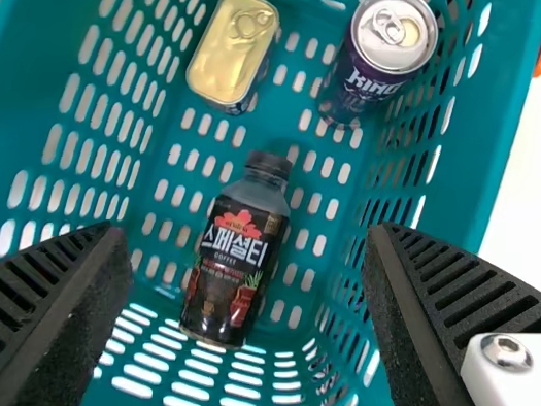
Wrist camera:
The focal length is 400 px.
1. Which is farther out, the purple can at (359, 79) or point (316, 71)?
I think point (316, 71).
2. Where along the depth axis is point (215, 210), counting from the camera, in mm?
331 millimetres, roughly.
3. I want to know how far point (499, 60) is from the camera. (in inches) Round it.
That's 8 inches.
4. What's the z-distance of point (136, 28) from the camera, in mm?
I'd say 299 millimetres.
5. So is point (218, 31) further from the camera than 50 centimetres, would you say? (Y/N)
N
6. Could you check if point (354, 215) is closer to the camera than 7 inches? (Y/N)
N
